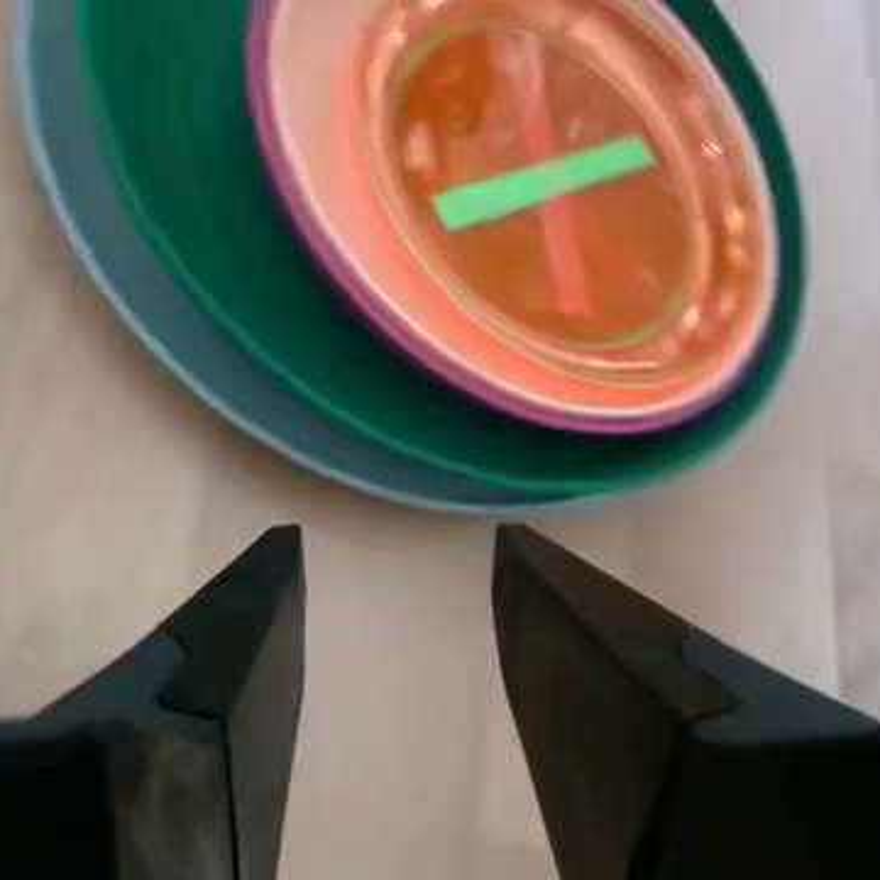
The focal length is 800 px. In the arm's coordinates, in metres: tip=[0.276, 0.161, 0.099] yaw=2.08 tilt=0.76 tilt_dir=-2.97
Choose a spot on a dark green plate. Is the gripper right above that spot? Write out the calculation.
Dark green plate: pixel (165, 45)
Where the gripper would land: (247, 646)
Gap right in the picture ≈ -0.036 m
Gap up in the picture ≈ 0.162 m
Picture right, in the arm's axes = (cos(yaw), sin(yaw)) = (cos(2.08), sin(2.08)) = (-0.487, 0.873)
Picture up, in the arm's axes = (-sin(yaw), cos(yaw)) = (-0.873, -0.487)
Move = gap right × picture right + gap up × picture up = -0.036 × (-0.487, 0.873) + 0.162 × (-0.873, -0.487) = (-0.124, -0.110) m
Goal = tip + move = (0.276, 0.161) + (-0.124, -0.110) = (0.152, 0.051) m
Length of the move = √((-0.124)² + (-0.110)²) = 0.166 m
Lined up (within 0.02 m)? 0.166 ≥ 0.02, so no
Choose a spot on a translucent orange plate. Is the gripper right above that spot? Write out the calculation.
Translucent orange plate: pixel (507, 135)
Where the gripper would land: (247, 646)
Gap right in the picture ≈ 0.073 m
Gap up in the picture ≈ 0.159 m
Picture right, in the arm's axes = (cos(yaw), sin(yaw)) = (cos(2.08), sin(2.08)) = (-0.487, 0.873)
Picture up, in the arm's axes = (-sin(yaw), cos(yaw)) = (-0.873, -0.487)
Move = gap right × picture right + gap up × picture up = 0.073 × (-0.487, 0.873) + 0.159 × (-0.873, -0.487) = (-0.174, -0.014) m
Goal = tip + move = (0.276, 0.161) + (-0.174, -0.014) = (0.102, 0.147) m
Length of the move = √((-0.174)² + (-0.014)²) = 0.175 m
Lined up (within 0.02 m)? 0.175 ≥ 0.02, so no
